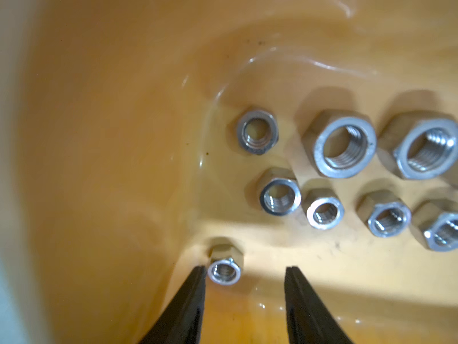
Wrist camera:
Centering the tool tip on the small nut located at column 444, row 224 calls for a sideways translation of 9.5cm to the right.
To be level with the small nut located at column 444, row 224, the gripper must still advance 0.9cm.
